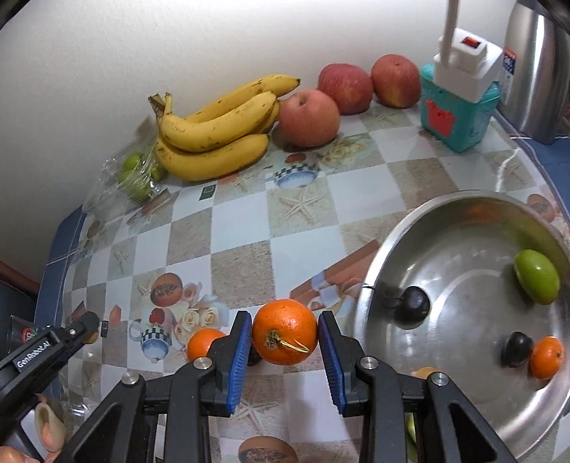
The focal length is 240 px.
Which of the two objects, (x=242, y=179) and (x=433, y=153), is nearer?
(x=433, y=153)

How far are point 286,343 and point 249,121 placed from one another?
0.821ft

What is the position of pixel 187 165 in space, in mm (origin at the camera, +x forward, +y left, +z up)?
(299, 129, 91)

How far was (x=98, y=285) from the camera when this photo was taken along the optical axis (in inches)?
11.62

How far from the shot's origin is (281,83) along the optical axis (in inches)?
10.93

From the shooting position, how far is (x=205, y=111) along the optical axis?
0.295 m

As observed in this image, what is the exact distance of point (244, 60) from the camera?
0.303 meters

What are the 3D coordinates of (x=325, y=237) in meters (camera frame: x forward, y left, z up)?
(0.221, -0.038, -0.006)

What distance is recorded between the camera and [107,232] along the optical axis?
0.353 m

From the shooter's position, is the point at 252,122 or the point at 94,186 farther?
the point at 94,186

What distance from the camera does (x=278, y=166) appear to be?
28.6cm

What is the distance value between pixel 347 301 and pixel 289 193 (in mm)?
129

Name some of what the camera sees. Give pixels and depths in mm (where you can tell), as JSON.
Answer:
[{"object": "steel kettle", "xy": [539, 71]}, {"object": "small orange", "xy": [546, 357]}, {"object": "steel bowl", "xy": [460, 205], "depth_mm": 166}, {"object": "white plug", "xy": [466, 75]}, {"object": "green fruit", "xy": [536, 276]}]

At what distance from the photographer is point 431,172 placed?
22.2 centimetres

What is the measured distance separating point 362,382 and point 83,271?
47.4 centimetres

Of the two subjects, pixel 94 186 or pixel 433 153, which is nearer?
pixel 433 153

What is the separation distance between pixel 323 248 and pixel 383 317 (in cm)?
8.3

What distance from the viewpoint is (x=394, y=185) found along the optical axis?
0.226 metres
